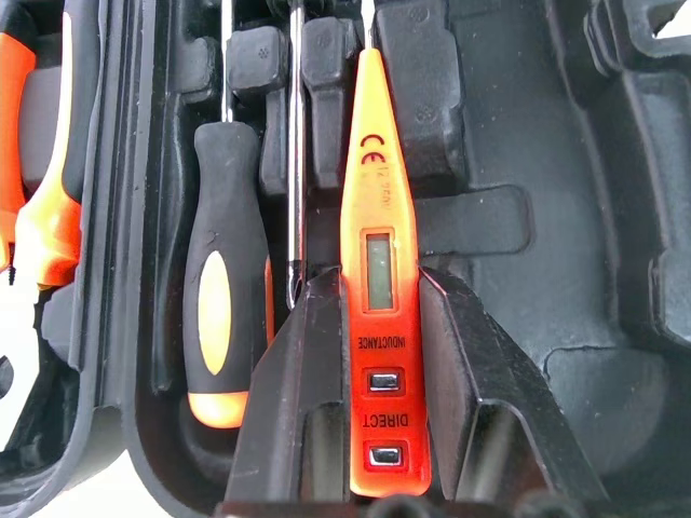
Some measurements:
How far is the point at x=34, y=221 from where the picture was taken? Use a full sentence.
The camera is separated from the point at x=34, y=221 by 4.7 in.
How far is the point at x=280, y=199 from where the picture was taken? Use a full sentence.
The camera is separated from the point at x=280, y=199 by 4.6 in.
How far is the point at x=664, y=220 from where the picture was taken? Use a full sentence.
The camera is separated from the point at x=664, y=220 by 3.6 in.
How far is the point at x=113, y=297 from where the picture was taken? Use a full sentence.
The camera is separated from the point at x=113, y=297 by 4.3 in.
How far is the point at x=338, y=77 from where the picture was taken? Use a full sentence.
The camera is separated from the point at x=338, y=77 by 4.4 in.
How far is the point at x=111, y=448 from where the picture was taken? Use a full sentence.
The camera is separated from the point at x=111, y=448 by 4.5 in.
